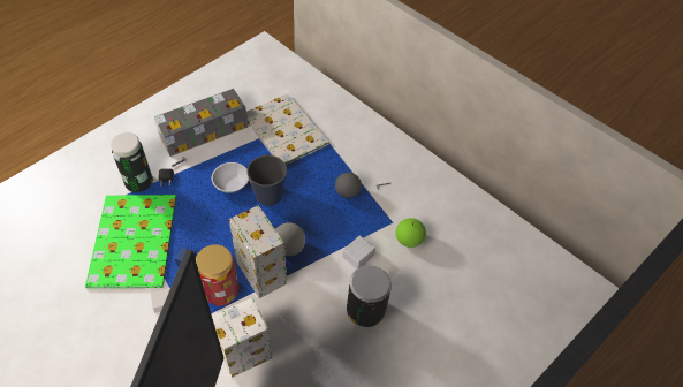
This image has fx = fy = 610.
Using depth, how far is the book at (x=131, y=242) from the jar at (x=131, y=161)? In meters, please.
Answer: Approximately 0.17 m.
Does the book at (x=131, y=242) fall at a range of less than 0.5 m from the camera?
Answer: Nope.
Which object has the greater depth, the jar at (x=131, y=161) or pixel (x=343, y=74)?
Answer: Pixel (x=343, y=74).
Using depth, how far is the block at (x=358, y=252) from the cup at (x=267, y=175)? In meters, please.
Answer: Approximately 0.27 m.
The block at (x=358, y=252) is how far from the camera? In meters, please.
Answer: Approximately 1.20 m.
At what distance from the camera does the cup at (x=267, y=175) appear? In meters, please.
Answer: Approximately 1.31 m.
Checking: how far is pixel (x=401, y=214) from my camera right now? In meters, please.
Answer: Approximately 1.30 m.
